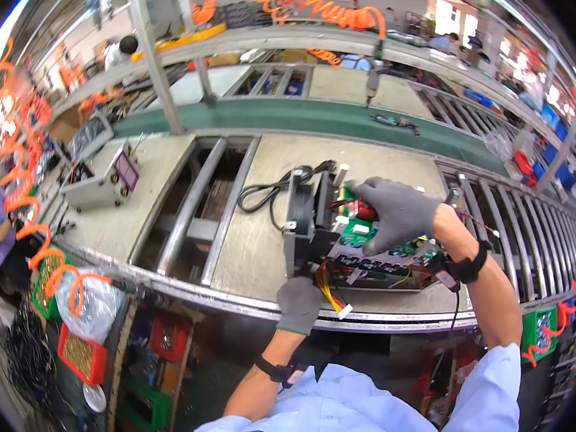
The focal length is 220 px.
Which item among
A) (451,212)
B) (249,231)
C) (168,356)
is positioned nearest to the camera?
(451,212)

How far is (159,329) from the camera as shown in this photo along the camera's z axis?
27.58 inches

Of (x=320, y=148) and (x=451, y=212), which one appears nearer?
(x=451, y=212)

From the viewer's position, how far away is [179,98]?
114.7 centimetres

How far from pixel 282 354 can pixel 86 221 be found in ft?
2.855

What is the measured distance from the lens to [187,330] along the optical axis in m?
0.739

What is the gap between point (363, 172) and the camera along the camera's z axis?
686mm

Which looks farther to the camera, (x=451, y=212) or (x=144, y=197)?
(x=144, y=197)

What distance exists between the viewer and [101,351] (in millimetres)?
329

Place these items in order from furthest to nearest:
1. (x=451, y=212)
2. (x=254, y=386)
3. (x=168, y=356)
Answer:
(x=168, y=356)
(x=254, y=386)
(x=451, y=212)

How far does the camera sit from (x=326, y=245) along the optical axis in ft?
1.215

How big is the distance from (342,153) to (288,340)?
0.626 meters

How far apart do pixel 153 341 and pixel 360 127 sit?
4.057 feet

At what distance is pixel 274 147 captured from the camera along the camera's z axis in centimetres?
77.9

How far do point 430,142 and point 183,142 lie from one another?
110.6 centimetres

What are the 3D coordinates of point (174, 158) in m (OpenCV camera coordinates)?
(-0.455, -0.236, 0.791)

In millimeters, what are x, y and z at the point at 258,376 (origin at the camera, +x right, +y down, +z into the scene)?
(-51, 291, 323)

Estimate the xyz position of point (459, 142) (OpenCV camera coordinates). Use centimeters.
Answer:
(88.2, -38.1, 83.3)

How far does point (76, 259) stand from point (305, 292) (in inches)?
31.75

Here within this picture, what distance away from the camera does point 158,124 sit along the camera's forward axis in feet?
3.400

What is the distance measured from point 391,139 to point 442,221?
70.7 cm

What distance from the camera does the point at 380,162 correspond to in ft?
2.364
